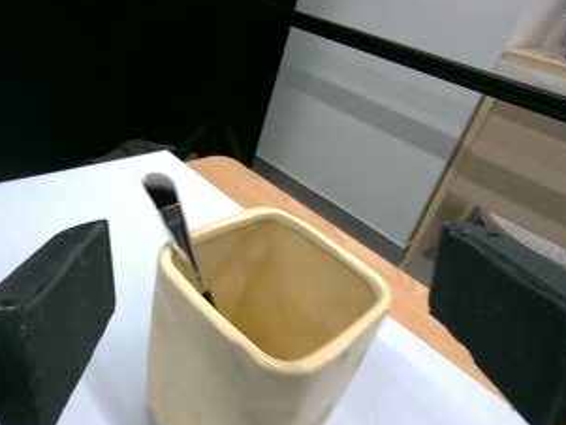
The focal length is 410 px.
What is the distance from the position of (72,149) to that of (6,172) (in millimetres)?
214

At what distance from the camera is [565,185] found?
1155 millimetres

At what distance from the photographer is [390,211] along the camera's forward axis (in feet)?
4.797

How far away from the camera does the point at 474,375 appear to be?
0.317 m

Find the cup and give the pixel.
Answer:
[264,337]

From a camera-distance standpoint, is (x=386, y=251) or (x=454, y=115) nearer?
(x=454, y=115)

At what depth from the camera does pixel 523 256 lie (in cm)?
8.1

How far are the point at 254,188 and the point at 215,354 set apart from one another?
1.141ft

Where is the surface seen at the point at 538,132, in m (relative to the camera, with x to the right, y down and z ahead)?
(0.670, -0.211, 1.155)

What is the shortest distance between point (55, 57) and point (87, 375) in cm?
117.2

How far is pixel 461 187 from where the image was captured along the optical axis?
1.326 m

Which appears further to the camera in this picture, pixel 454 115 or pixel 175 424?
pixel 454 115

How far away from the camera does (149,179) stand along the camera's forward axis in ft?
0.524

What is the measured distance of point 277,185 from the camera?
1653 mm

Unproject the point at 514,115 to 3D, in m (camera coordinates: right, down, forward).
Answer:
(0.620, -0.262, 1.176)

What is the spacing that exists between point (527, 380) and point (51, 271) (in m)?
0.084

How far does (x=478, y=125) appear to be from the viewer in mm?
1228

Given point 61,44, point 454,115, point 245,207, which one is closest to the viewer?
point 245,207
